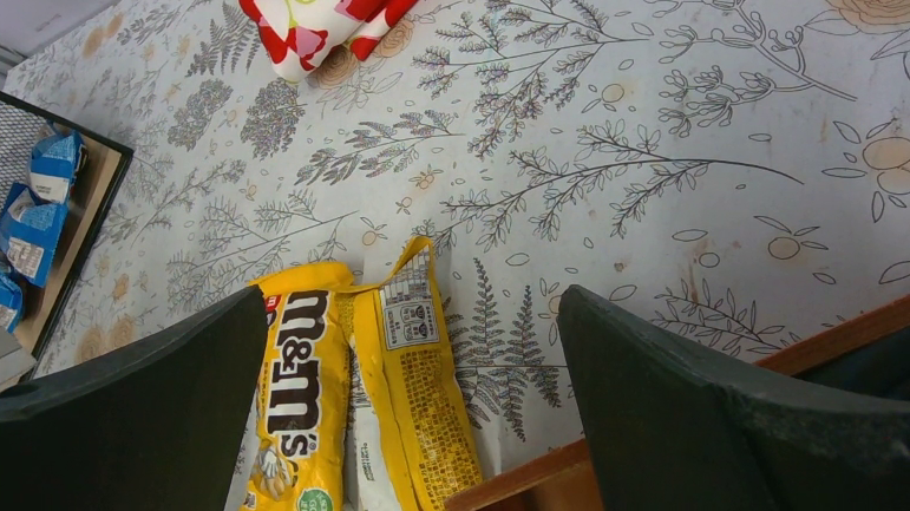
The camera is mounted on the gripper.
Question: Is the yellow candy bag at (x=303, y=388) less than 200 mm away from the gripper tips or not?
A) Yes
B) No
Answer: A

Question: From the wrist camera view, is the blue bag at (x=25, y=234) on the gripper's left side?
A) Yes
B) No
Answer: A

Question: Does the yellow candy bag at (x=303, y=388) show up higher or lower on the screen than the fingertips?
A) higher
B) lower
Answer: B

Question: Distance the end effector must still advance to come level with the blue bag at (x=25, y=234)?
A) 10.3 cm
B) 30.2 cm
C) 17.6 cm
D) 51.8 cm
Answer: C

